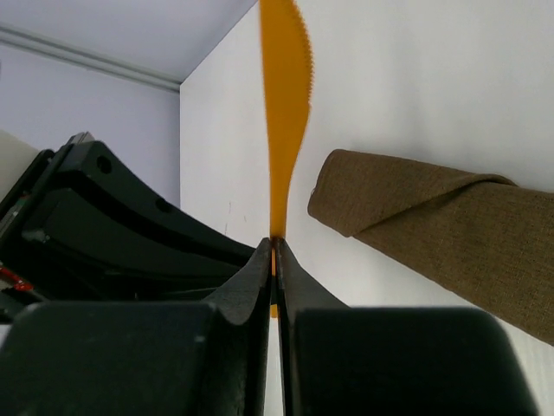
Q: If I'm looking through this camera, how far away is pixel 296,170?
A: 18.0 in
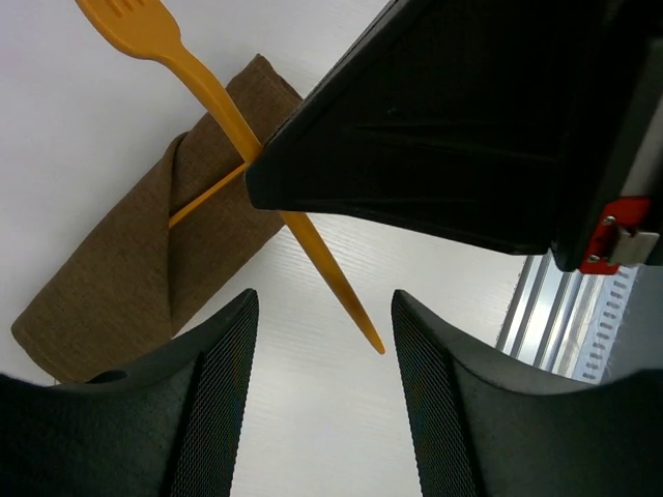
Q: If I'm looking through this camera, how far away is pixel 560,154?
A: 3.2 in
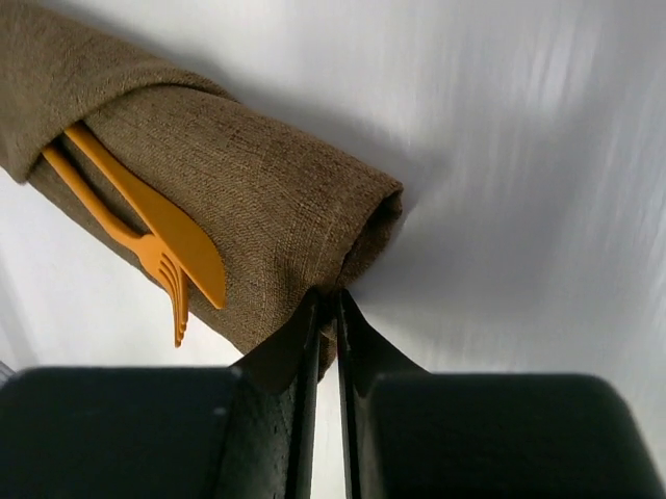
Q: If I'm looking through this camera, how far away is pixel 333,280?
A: 4.9 in
